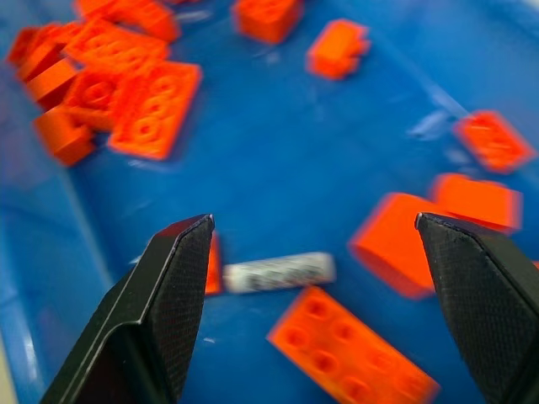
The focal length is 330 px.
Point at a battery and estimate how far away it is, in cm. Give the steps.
Location: (278, 271)
Edge pixels: (223, 281), (335, 265)
Span in the image = √((335 - 223)² + (281 - 265)²) = 113 px
Real span ≈ 5.0 cm
Depth = focal length × real span / span in the image = 330 × 5.0 / 113 = 14.6 cm
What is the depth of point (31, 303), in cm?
11.2
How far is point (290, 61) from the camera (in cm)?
20.5
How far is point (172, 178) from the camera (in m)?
0.18
